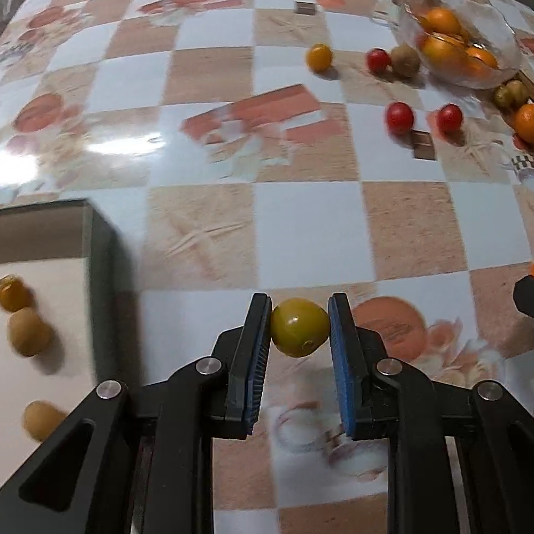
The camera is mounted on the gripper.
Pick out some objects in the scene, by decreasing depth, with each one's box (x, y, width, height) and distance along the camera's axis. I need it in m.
1. orange tangerine: [423, 7, 39, 28], 0.251 m
2. orange tangerine: [466, 45, 32, 24], 0.233 m
3. red cherry tomato: [366, 48, 26, 26], 0.233 m
4. yellow cherry tomato: [306, 43, 27, 30], 0.226 m
5. orange tangerine: [422, 34, 43, 34], 0.225 m
6. red cherry tomato: [437, 104, 26, 29], 0.217 m
7. red cherry tomato: [385, 102, 30, 33], 0.209 m
8. yellow cherry tomato: [271, 297, 59, 60], 0.108 m

